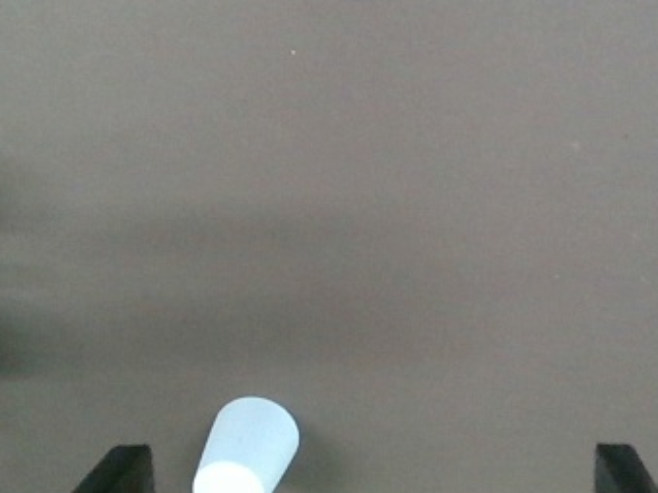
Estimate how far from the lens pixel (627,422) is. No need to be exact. 0.62 m
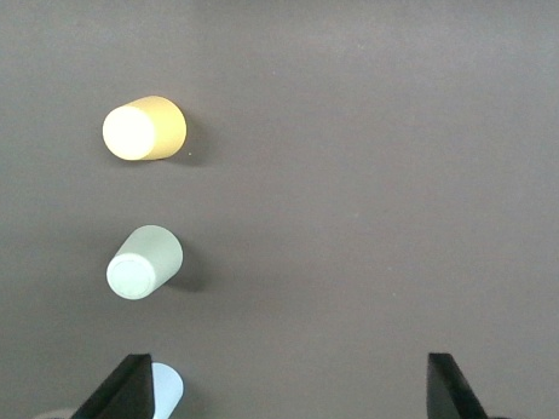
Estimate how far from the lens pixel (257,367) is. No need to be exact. 0.66 m
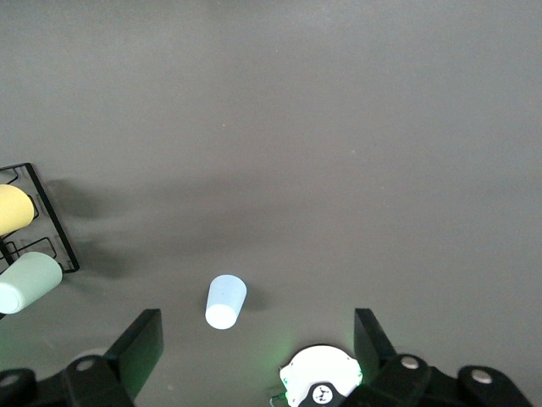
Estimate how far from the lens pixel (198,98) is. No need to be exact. 0.53 m
